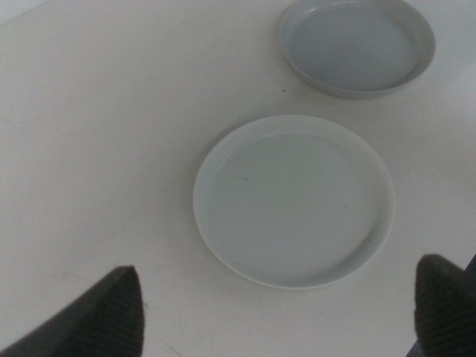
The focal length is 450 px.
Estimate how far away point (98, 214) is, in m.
0.441
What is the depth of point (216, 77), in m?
0.564
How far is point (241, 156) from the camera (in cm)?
47.7
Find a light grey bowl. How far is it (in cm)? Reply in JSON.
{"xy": [359, 43], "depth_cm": 59.6}
